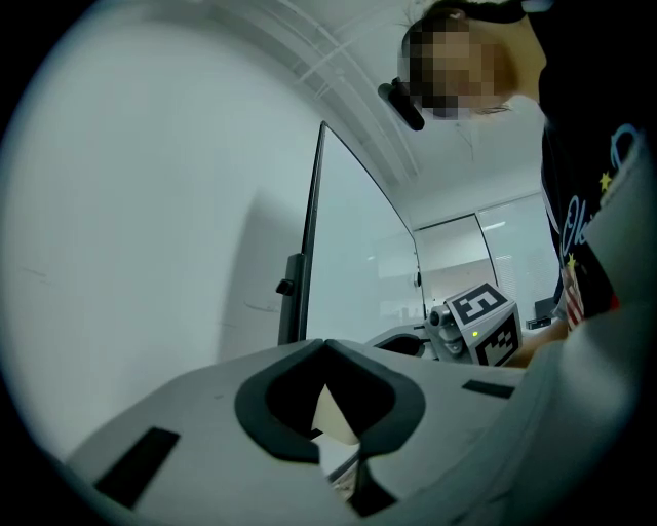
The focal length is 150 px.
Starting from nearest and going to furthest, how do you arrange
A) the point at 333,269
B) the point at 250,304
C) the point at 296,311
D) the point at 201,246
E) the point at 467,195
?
the point at 296,311
the point at 333,269
the point at 201,246
the point at 250,304
the point at 467,195

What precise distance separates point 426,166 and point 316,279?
3113 millimetres

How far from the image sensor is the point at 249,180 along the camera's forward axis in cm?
54.5

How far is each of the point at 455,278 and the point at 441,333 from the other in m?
3.931

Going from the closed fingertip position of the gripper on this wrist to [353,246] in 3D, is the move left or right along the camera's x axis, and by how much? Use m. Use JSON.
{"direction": "right", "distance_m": 0.057}

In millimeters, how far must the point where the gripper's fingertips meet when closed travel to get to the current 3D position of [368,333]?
319

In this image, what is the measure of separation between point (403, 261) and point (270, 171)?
0.823 m

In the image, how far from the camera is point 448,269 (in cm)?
307.8

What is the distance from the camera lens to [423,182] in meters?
2.228

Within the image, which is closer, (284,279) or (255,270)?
(284,279)

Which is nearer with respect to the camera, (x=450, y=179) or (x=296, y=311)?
(x=296, y=311)

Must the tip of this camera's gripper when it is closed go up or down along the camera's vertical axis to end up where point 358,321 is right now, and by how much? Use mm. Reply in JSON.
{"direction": "down", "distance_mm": 90}

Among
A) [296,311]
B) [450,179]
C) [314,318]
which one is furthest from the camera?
[450,179]

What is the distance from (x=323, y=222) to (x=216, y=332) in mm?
427

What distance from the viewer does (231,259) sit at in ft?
1.472

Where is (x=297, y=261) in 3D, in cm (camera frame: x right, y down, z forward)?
(-5.3, -0.2, 25.0)

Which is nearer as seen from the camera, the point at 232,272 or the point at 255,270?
the point at 232,272

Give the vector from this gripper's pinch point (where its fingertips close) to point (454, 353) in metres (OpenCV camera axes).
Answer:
(0.120, 0.041, 0.009)

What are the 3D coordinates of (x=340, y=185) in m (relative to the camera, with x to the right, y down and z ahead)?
(0.032, -0.230, 0.433)

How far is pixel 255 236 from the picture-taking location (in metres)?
0.529

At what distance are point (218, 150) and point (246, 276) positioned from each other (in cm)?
50.9

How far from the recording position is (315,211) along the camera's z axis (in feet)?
1.045

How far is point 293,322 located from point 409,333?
16.6 cm

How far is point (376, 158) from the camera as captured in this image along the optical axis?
2174mm

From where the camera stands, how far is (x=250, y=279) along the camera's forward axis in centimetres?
48.6

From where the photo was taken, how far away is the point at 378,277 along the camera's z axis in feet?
1.635

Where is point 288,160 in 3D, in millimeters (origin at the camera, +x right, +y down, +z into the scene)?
(-220, -552, 737)
